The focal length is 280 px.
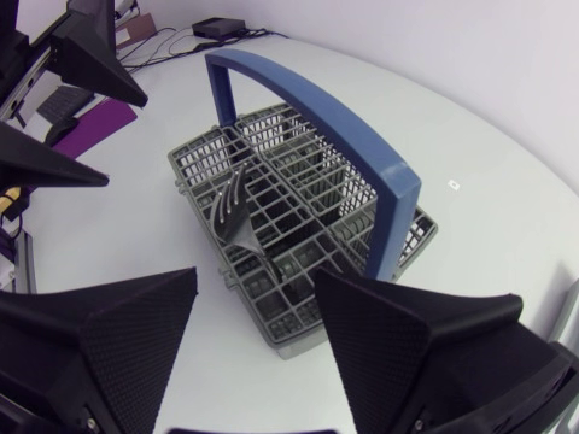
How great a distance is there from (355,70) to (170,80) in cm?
50.5

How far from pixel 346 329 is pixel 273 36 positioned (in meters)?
0.981

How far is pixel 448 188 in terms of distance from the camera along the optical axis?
0.363 metres

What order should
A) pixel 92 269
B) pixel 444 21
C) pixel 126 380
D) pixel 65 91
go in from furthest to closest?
pixel 65 91
pixel 444 21
pixel 92 269
pixel 126 380

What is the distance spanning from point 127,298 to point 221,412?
0.233 meters

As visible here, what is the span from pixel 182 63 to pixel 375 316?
914 millimetres

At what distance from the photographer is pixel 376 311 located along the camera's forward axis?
6.8 cm

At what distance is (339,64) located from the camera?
62.5 centimetres

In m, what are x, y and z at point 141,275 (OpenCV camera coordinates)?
(-0.185, 0.077, 0.307)

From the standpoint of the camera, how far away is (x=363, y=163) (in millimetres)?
104

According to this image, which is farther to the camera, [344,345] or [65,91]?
[65,91]

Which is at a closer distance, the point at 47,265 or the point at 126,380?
the point at 126,380

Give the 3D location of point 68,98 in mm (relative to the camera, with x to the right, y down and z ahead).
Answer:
(-787, -425, 677)

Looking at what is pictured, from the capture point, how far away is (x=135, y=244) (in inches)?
13.17

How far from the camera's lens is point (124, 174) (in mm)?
424

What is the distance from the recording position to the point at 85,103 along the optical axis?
0.642 meters

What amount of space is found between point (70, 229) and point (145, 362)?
435 mm

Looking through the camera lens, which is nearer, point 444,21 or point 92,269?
point 92,269

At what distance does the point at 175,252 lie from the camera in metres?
0.325

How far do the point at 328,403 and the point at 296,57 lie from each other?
76.2cm

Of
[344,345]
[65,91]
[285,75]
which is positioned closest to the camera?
[344,345]

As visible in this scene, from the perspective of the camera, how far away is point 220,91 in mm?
232

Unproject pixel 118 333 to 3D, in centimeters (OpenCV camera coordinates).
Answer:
(-4.0, 2.9, 5.2)
